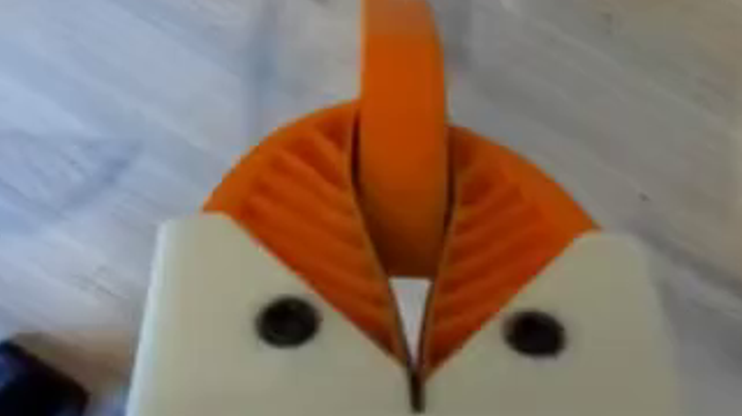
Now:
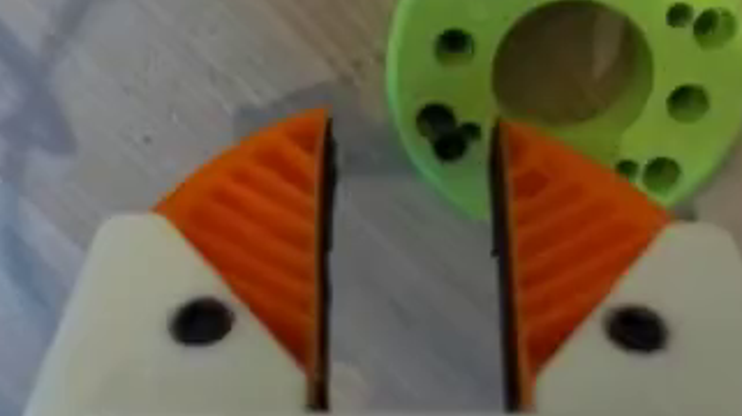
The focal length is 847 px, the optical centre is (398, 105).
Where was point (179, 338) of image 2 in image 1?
on the gripper
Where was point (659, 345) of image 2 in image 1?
on the gripper
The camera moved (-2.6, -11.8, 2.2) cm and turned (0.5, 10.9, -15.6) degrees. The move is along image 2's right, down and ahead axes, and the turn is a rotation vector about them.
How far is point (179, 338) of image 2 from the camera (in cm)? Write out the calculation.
In image 1: it moves with the camera, so can't triangulate
Depth ≈ 13.5 cm
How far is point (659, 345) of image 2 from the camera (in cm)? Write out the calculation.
In image 1: it moves with the camera, so can't triangulate
Depth ≈ 13.9 cm
